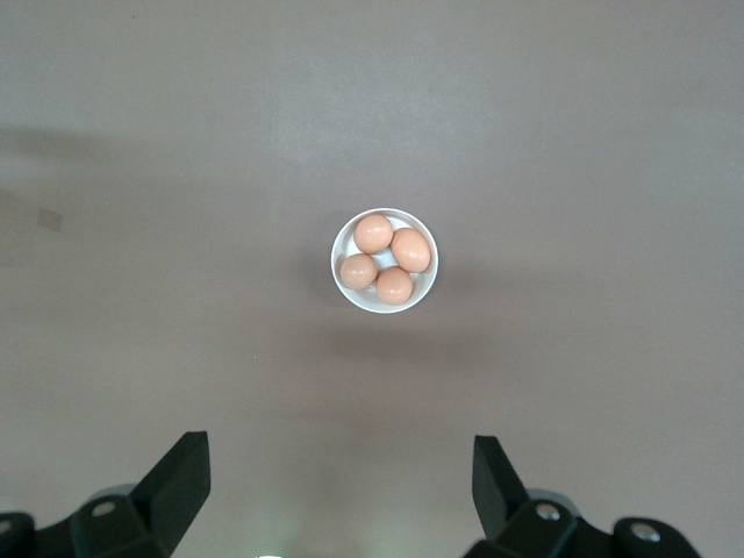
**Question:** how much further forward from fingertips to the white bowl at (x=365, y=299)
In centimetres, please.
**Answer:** 36.0 centimetres

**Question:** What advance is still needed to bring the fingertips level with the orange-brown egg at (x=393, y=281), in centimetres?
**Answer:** 35.0 centimetres

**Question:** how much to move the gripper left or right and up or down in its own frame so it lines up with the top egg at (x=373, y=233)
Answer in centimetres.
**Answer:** 1.3 centimetres to the right, 7.3 centimetres up

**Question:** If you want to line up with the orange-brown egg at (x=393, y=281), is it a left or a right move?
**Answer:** right

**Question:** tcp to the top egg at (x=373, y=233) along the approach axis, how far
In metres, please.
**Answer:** 0.343 metres

